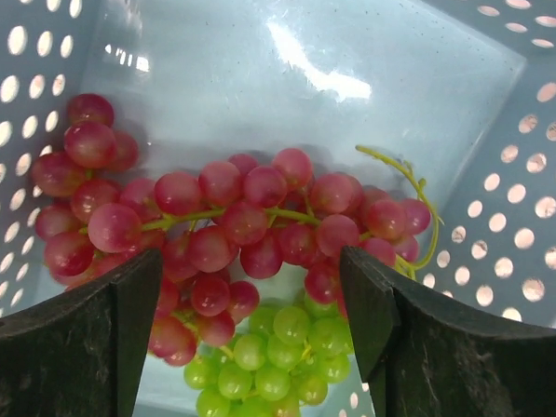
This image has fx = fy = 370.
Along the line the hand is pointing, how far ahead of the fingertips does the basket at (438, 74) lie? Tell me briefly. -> 7.6cm ahead.
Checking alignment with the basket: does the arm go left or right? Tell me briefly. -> Right for the basket.
